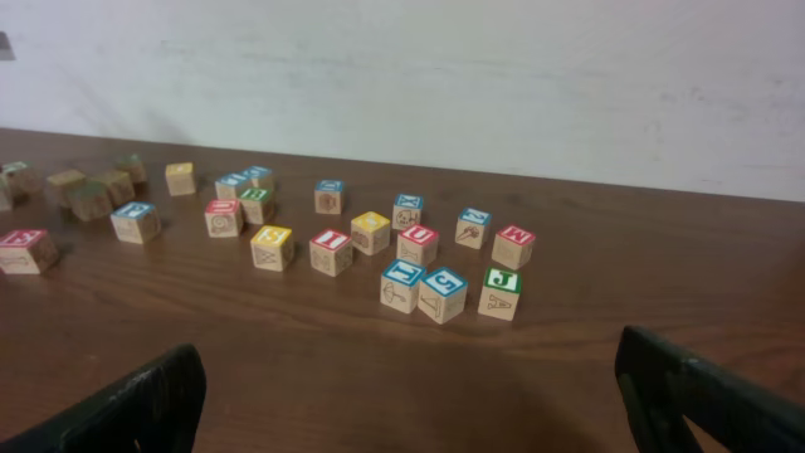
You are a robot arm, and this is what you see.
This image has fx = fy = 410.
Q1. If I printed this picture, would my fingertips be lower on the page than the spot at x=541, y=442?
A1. no

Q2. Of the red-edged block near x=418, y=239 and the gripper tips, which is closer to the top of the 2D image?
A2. the red-edged block near x=418, y=239

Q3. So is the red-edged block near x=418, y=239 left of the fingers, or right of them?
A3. right

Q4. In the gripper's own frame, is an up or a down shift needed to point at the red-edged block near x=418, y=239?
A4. down

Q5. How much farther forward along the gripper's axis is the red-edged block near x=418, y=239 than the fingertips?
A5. 0.280m

